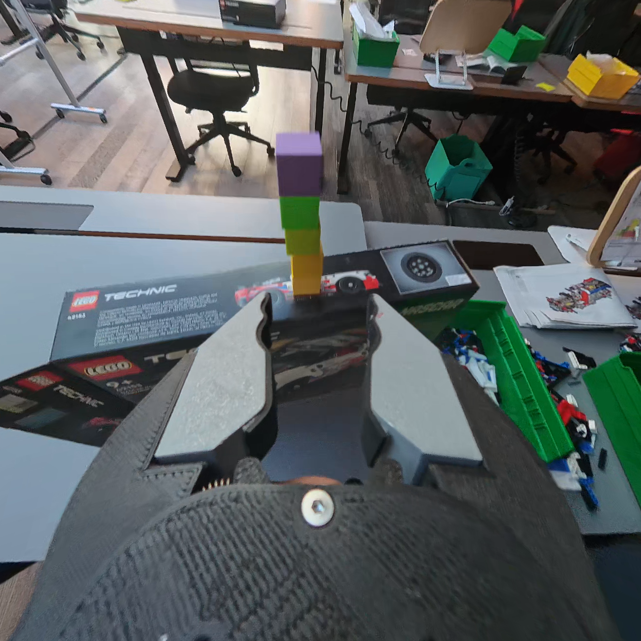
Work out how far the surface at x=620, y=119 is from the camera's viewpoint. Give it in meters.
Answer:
roughly 1.617 meters
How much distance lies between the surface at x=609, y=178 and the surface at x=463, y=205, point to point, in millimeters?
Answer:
roughly 1526 millimeters
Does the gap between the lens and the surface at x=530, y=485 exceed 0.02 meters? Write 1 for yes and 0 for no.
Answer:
1
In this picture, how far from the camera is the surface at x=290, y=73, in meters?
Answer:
roughly 3.158 meters
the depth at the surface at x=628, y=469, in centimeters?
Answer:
roughly 48.7 centimeters
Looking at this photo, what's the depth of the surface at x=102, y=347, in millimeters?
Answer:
roughly 212 millimeters
